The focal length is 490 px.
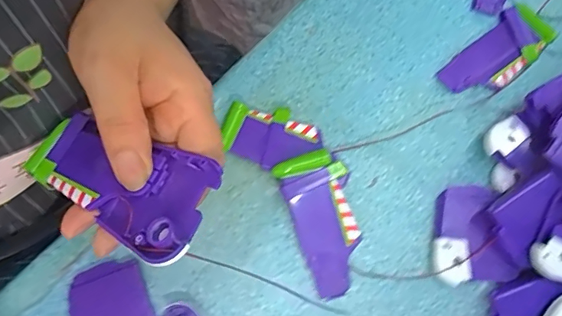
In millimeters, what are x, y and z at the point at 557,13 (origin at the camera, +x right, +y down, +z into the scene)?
(212, -111, 376)

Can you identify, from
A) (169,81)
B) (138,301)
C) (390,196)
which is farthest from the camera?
(390,196)

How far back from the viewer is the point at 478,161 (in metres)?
0.33

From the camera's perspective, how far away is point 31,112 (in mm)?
280

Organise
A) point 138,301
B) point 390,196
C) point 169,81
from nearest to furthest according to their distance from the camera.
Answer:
point 169,81 → point 138,301 → point 390,196

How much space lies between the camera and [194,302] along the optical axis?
30.3 cm

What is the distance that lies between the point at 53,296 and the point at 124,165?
130 millimetres

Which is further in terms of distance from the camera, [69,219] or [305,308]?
[305,308]

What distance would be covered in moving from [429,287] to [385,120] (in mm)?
114

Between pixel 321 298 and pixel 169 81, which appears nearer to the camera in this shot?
pixel 169 81

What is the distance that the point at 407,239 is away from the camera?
31.9cm

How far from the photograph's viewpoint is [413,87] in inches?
13.84

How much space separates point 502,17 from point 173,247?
0.30m

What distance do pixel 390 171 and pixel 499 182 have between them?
0.232 ft

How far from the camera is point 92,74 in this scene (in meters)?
0.23

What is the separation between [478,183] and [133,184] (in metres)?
0.23

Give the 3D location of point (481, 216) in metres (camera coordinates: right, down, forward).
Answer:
(0.127, 0.037, 0.310)

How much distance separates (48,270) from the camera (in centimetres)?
30.3

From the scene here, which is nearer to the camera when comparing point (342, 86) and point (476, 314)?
point (476, 314)

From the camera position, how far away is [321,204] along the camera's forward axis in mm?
313

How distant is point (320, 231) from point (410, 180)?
0.241 ft

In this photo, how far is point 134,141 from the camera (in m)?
0.23

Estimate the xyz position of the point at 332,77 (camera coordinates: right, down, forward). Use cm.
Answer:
(3.7, -5.7, 34.7)
